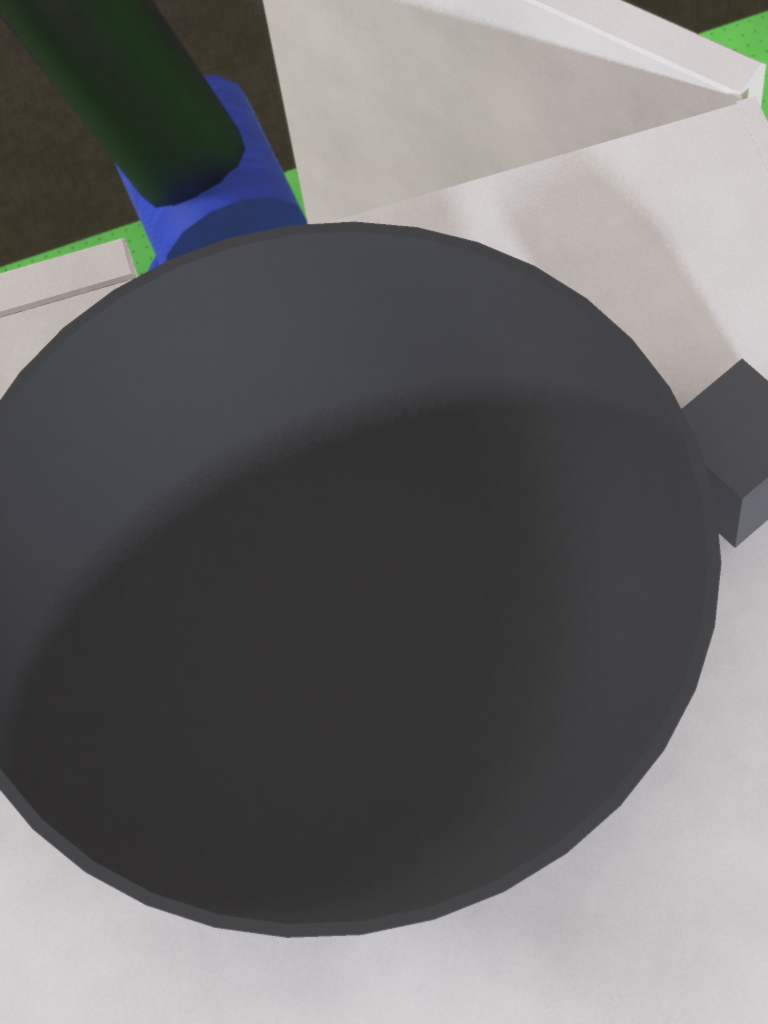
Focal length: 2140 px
1. Are the camera and the cube at pixel column 735, row 448 separated by more than 32 centimeters?
Options: Yes | No
Yes
2. How long would a straight line from the bowl at pixel column 342, row 579 to the cube at pixel column 735, row 448 be?
Options: 10.4 centimeters | 2.8 centimeters | 19.8 centimeters | 5.4 centimeters
10.4 centimeters
3. Camera distance of pixel column 268, row 5?
Options: 17.6 centimeters | 28.1 centimeters | 71.4 centimeters | 44.8 centimeters
71.4 centimeters
4. So which is further, pixel column 131, row 238 or the bowl at pixel column 342, row 579?
Options: pixel column 131, row 238 | the bowl at pixel column 342, row 579
pixel column 131, row 238
5. How far is pixel column 131, row 238 located from pixel column 459, row 533?
Options: 84.3 centimeters | 41.1 centimeters | 172.9 centimeters
84.3 centimeters
6. how about pixel column 346, row 478, is it farther than 20 centimeters from the camera
Options: Yes | No
Yes
7. Of pixel column 103, row 761 and pixel column 184, row 252, which is a longer way from the camera?
Options: pixel column 184, row 252 | pixel column 103, row 761
pixel column 184, row 252
8. Say which is nearer to the lens: pixel column 459, row 533 or pixel column 291, row 179.
Options: pixel column 291, row 179 | pixel column 459, row 533
pixel column 459, row 533
